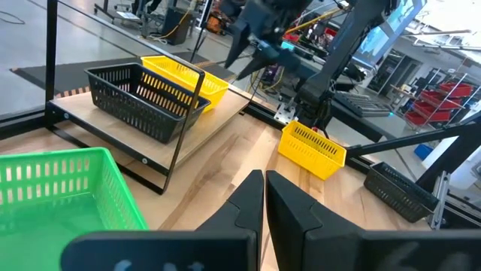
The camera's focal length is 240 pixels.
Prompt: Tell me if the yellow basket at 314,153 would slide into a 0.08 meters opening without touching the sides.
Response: No

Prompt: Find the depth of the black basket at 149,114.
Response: Approximately 33.1 centimeters

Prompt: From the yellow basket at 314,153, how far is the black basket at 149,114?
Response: Approximately 35.3 centimeters

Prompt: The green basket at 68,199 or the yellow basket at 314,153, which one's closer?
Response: The green basket

